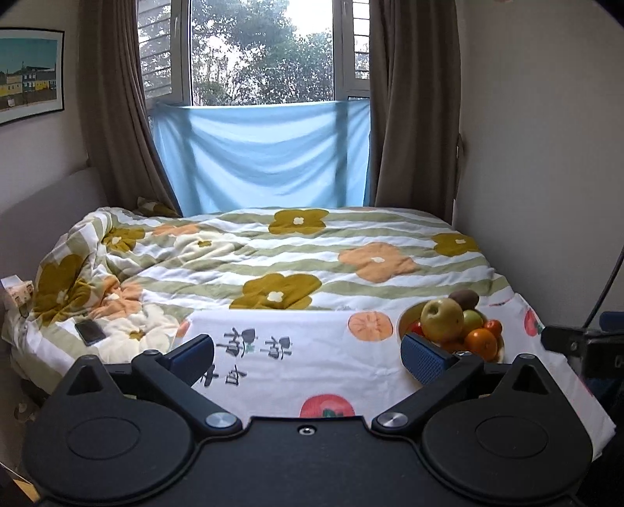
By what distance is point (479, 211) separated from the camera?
128.8cm

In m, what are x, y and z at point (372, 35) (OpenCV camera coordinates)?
(0.345, -1.240, 1.129)

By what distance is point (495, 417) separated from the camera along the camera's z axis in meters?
0.06

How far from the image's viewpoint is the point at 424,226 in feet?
4.38

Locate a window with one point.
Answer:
(261,50)

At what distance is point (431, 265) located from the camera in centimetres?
104.8

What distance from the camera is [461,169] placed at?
1.41 metres

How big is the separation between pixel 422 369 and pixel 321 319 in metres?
0.44

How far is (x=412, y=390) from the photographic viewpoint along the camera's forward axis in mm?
391

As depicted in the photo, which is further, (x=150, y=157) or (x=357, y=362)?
(x=150, y=157)

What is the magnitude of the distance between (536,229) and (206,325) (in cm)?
119.0

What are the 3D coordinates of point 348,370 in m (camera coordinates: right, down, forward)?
(0.064, 0.156, 0.436)

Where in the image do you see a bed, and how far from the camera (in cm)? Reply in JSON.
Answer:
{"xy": [296, 249], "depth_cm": 115.7}

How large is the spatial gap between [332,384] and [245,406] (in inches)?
5.25

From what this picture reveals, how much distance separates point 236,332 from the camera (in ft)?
1.68

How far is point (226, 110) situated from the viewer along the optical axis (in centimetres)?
147.0

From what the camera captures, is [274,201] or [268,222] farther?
[274,201]

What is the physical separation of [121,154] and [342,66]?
1425 millimetres

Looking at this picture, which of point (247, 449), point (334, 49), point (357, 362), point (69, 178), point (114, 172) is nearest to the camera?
point (247, 449)
